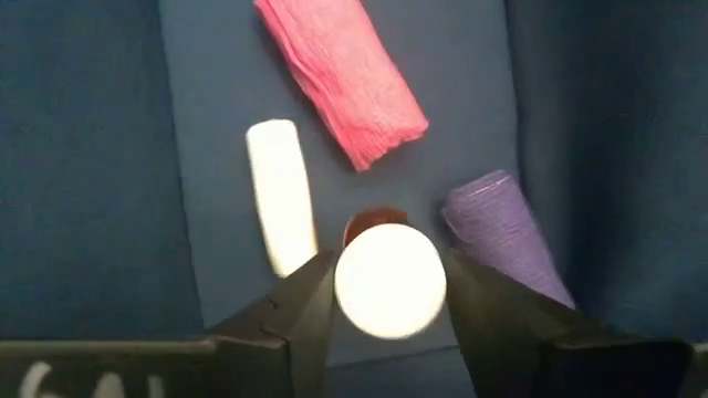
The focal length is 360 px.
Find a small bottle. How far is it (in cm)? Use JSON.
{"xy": [389, 278], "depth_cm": 8.7}
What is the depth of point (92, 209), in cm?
13.2
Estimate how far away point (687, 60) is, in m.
0.14
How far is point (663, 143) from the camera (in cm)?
14.7
